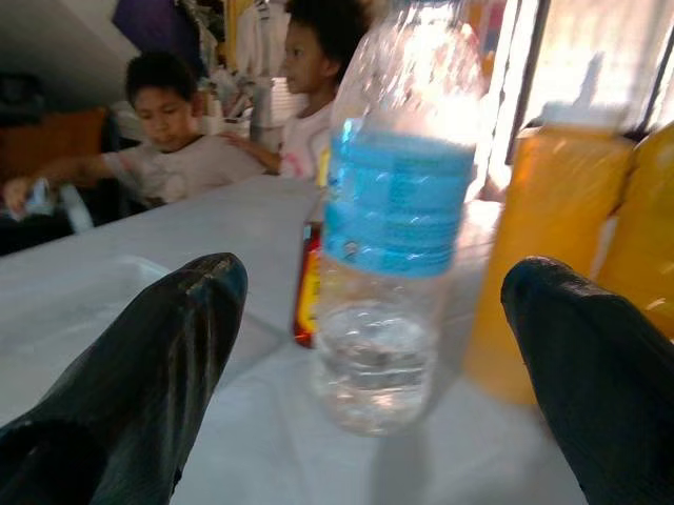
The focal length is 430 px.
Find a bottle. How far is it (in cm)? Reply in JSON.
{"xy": [405, 107], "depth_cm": 17.2}
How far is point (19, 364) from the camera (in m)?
0.24
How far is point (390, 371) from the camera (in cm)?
21.5
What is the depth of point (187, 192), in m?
1.04
